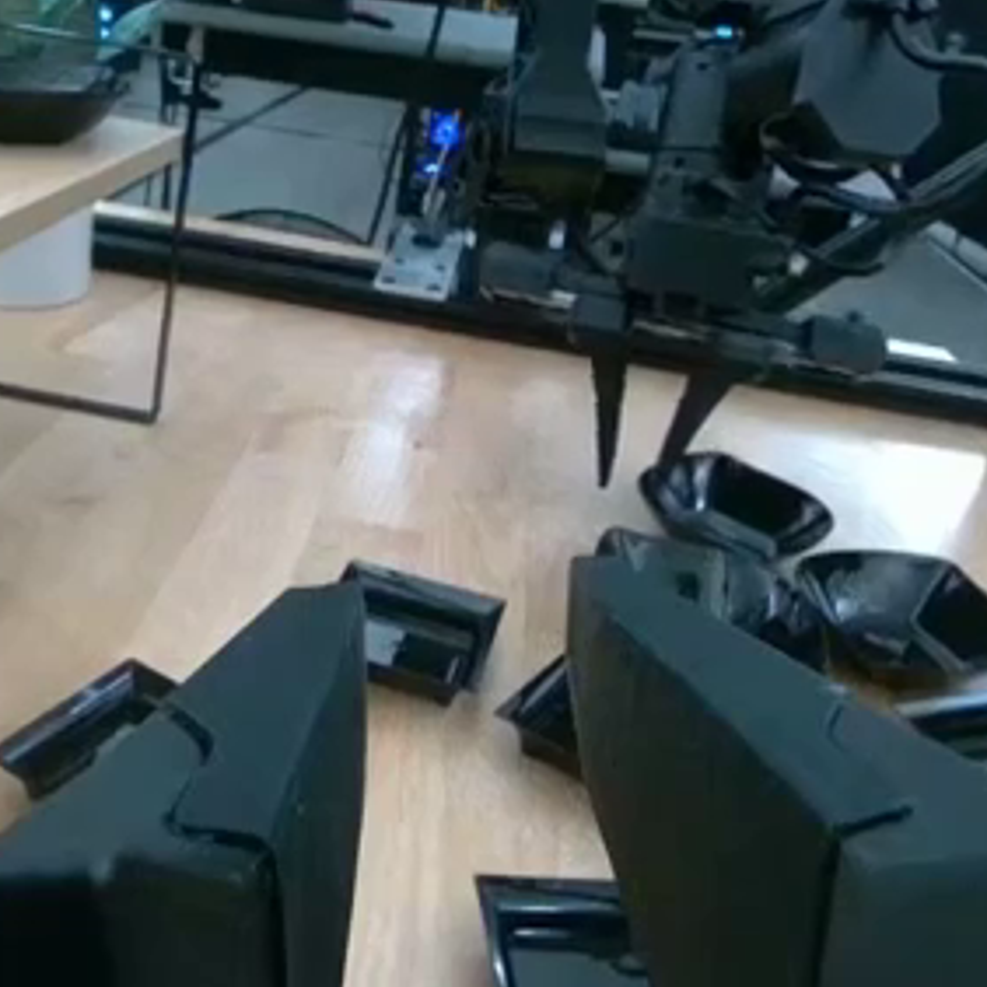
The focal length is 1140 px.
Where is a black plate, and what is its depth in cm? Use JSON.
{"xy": [726, 505], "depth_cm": 50.8}
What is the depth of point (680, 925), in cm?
8.0
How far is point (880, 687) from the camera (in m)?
0.433
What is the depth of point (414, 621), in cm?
41.6
